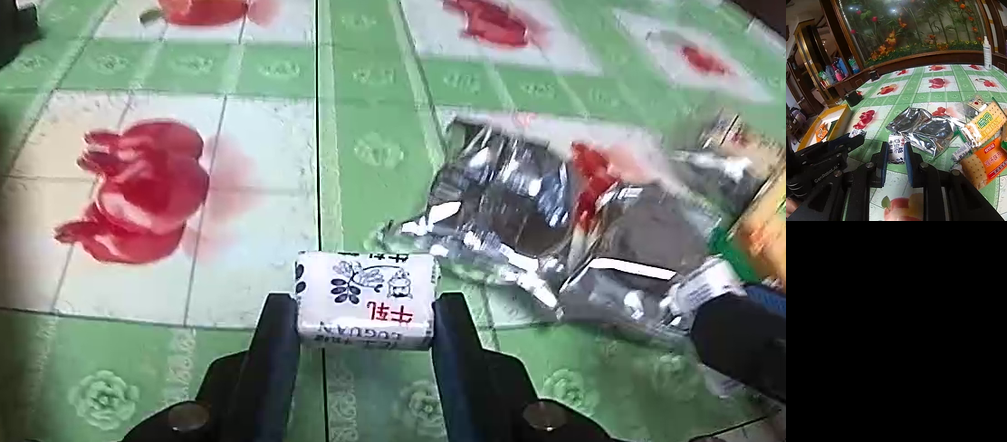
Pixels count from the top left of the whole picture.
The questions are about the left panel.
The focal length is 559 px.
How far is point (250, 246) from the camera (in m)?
0.20
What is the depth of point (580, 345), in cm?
18.7
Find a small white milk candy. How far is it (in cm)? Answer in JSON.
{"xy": [366, 299], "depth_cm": 12.1}
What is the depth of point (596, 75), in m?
0.36
